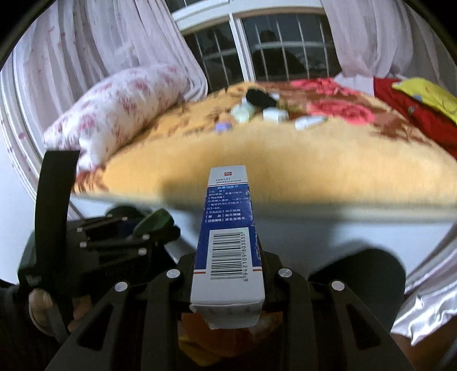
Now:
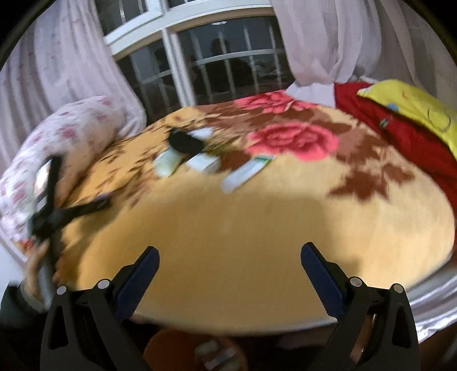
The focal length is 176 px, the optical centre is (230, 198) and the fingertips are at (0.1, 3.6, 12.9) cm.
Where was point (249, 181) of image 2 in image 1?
[314, 128]
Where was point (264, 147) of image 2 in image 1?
[320, 112]
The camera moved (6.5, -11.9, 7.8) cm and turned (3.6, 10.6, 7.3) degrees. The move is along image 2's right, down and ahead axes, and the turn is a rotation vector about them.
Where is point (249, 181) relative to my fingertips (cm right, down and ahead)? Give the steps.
In image 1: (314, 128)
Lens distortion: too large to triangulate
Depth ≈ 27.2 cm
Right of the camera = (x - centre x) · depth / focal length = (249 - 230) · 27.2 / 176 = 2.9 cm
Down from the camera = (y - centre y) · depth / focal length = (181 - 198) · 27.2 / 176 = -2.6 cm
Offset = (right, down, depth) - fingertips = (2.9, -2.6, 27.2) - (0.1, 3.6, 12.9) = (2.8, -6.2, 14.3) cm
Between the fingers? no
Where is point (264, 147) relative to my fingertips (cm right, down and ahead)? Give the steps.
In image 1: (320, 112)
Lens distortion: too large to triangulate
Depth ≈ 34.8 cm
Right of the camera ≈ 7.0 cm
Down from the camera ≈ -10.4 cm
Offset = (right, down, depth) - fingertips = (7.0, -10.4, 34.8) - (0.1, 3.6, 12.9) = (6.9, -14.0, 21.9) cm
Between the fingers? no
